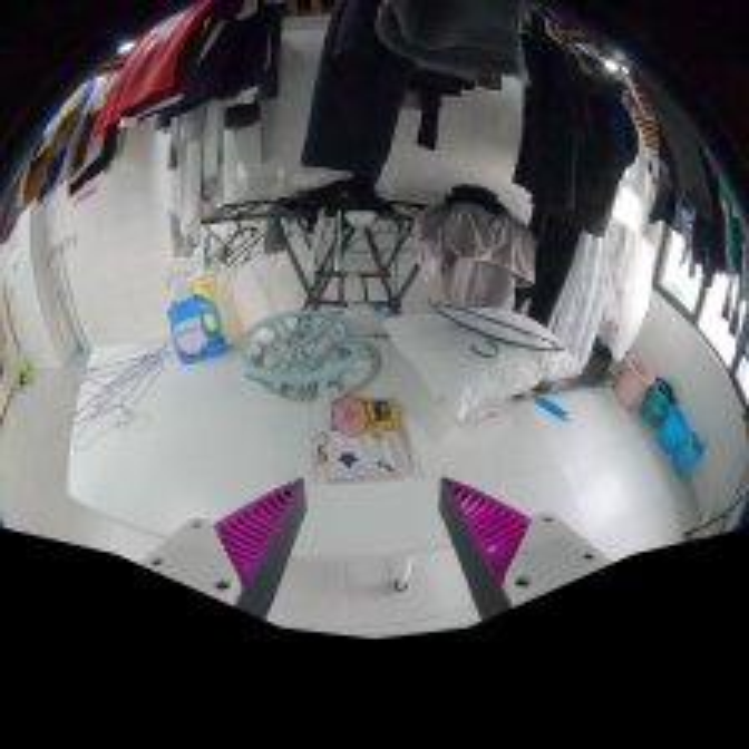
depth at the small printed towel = 56 centimeters
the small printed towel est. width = 16 centimeters
